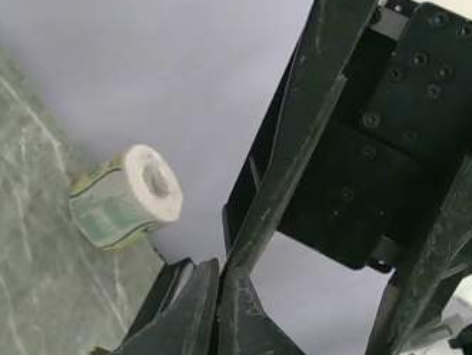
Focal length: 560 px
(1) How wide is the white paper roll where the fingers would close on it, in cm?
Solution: 9.2 centimetres
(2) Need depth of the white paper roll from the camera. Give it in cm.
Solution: 60.7 centimetres
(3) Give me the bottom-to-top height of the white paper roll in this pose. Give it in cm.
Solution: 9.7 centimetres
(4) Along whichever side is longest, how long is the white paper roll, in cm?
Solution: 12.9 centimetres
